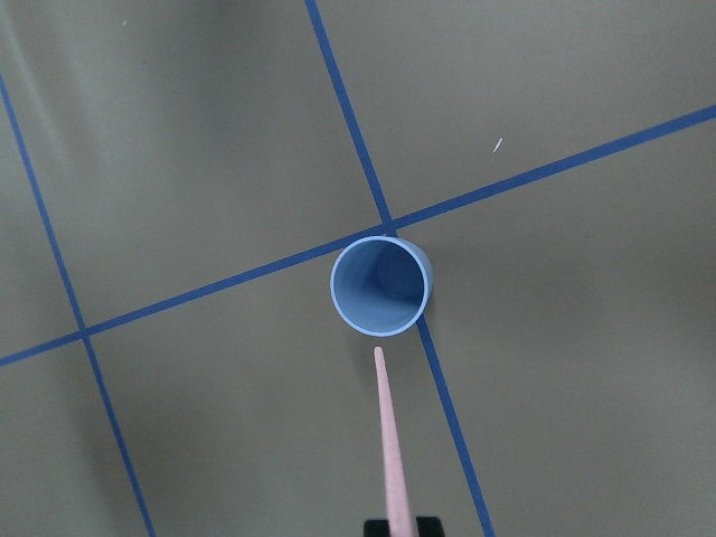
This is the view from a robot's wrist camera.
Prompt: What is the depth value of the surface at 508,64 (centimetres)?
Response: Its depth is about 45.8 cm.

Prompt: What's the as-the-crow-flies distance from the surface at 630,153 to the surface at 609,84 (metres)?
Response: About 0.061 m apart.

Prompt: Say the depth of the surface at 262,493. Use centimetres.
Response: Looks like 57.8 cm.

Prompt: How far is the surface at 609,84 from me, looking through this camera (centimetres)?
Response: About 43.6 cm.

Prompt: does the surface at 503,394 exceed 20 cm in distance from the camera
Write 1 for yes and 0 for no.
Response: 1

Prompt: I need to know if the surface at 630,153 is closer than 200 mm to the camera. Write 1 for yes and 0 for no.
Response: 0

